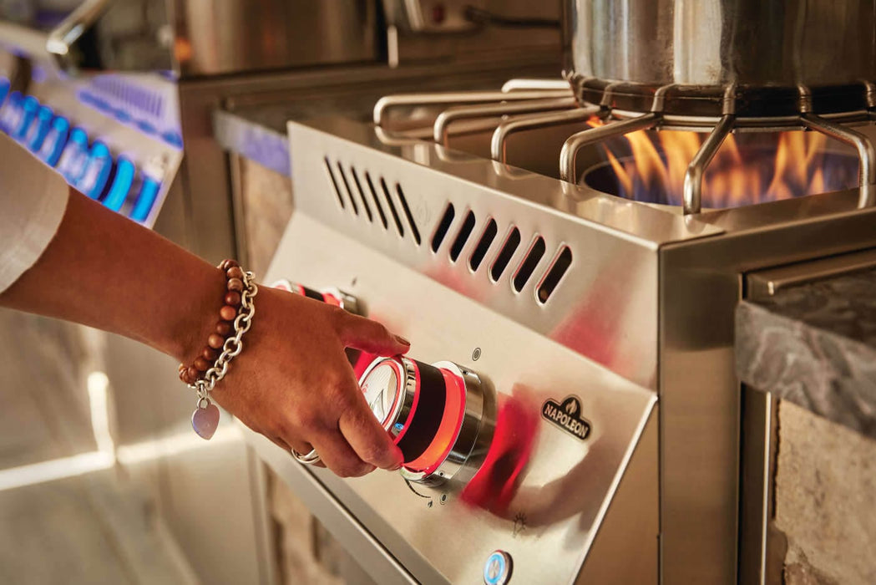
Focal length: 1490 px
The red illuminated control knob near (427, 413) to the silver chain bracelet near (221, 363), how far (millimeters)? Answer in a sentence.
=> The Euclidean distance from the red illuminated control knob near (427, 413) to the silver chain bracelet near (221, 363) measures 88 mm.
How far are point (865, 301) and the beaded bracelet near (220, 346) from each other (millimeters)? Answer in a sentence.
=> A string stretched from point (865, 301) to the beaded bracelet near (220, 346) would measure 257 mm.
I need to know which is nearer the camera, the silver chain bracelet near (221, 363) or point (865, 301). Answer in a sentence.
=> Of the silver chain bracelet near (221, 363) and point (865, 301), the one in front from the camera's view is point (865, 301).
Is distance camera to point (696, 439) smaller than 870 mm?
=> Yes.
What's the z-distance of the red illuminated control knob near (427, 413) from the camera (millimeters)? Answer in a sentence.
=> The picture puts the red illuminated control knob near (427, 413) at a depth of 620 mm.
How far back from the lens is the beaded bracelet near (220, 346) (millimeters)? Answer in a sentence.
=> In camera coordinates, the beaded bracelet near (220, 346) has a depth of 617 mm.
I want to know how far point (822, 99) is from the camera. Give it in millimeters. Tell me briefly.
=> Point (822, 99) sits 634 mm from the camera.
